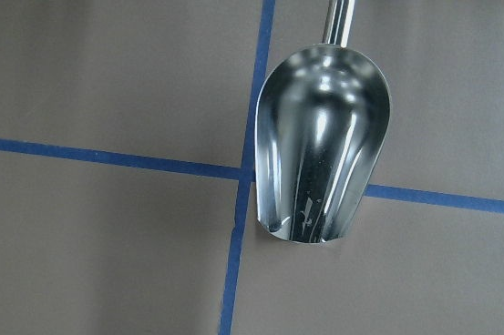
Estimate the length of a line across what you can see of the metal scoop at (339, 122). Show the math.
Physical size: about 9.7 cm
Opposite edges: (255, 117), (387, 125)
Size in pixels = sqrt((387 - 255)^2 + (125 - 117)^2) = 132 px
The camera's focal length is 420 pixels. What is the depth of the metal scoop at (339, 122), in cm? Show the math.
Distance from the camera = focal length * physical size / size in pixels = 420 * 9.7 / 132 = 30.9 cm
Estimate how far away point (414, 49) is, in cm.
34.8
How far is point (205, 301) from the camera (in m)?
0.352
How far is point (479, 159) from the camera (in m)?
0.345
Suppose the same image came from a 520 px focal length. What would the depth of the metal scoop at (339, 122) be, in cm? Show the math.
Distance from the camera = focal length * physical size / size in pixels = 520 * 9.7 / 132 = 38.2 cm
